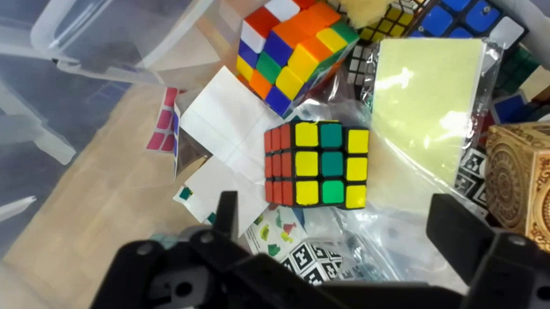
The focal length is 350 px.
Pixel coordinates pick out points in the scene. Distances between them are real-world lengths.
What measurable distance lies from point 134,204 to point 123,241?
0.183 ft

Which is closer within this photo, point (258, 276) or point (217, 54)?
point (258, 276)

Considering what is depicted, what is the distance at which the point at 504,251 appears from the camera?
0.359 feet

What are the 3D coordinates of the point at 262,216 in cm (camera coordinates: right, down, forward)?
(-1.1, 5.3, 29.5)

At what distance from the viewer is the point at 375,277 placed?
0.847 feet

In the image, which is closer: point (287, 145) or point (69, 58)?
point (69, 58)

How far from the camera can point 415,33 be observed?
0.231 metres

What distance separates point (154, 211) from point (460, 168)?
34.9cm

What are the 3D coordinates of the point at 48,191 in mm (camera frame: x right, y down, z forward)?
(-301, 49, 463)

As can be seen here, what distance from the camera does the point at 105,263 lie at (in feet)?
1.533

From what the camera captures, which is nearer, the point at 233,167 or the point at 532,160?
the point at 532,160

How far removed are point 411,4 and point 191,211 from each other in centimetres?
21.7

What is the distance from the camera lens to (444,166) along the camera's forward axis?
22.8 cm

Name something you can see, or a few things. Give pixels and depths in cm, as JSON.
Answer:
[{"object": "black cube", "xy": [317, 164], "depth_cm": 22.6}]

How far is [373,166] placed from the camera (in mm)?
241

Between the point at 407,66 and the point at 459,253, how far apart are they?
0.435 feet

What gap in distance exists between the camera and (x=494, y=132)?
20.7cm

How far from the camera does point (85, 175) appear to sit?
17.64 inches
